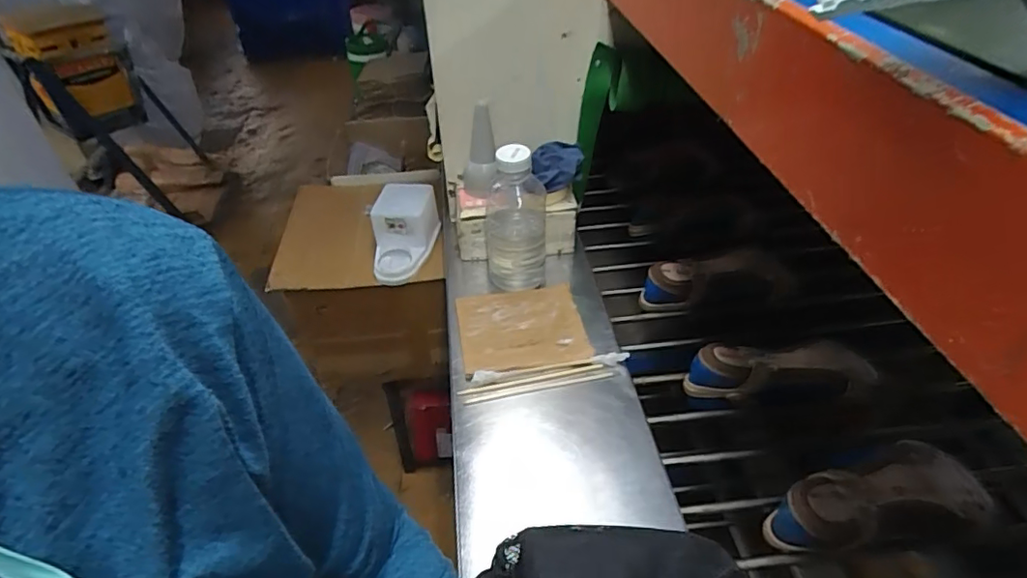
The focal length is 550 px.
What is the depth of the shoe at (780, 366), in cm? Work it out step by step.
Edge pixels: (682, 381), (879, 375)
Actual span parallel to the image plane ~ 26.2 cm
Span in pixels = sqrt((879 - 682)**2 + (381 - 375)**2) = 197 px
Distance = focal length * actual span / span in pixels = 550 * 26.2 / 197 = 73.1 cm
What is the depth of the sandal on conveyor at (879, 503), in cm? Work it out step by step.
Edge pixels: (763, 529), (994, 501)
Actual span parallel to the image plane ~ 25.5 cm
Span in pixels = sqrt((994 - 763)**2 + (529 - 501)**2) = 233 px
Distance = focal length * actual span / span in pixels = 550 * 25.5 / 233 = 60.2 cm
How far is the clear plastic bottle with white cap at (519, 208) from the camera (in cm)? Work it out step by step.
Edge pixels: (516, 143), (515, 291)
Actual span parallel to the image plane ~ 22.1 cm
Span in pixels = sqrt((516 - 515)**2 + (291 - 143)**2) = 148 px
Distance = focal length * actual span / span in pixels = 550 * 22.1 / 148 = 82.1 cm
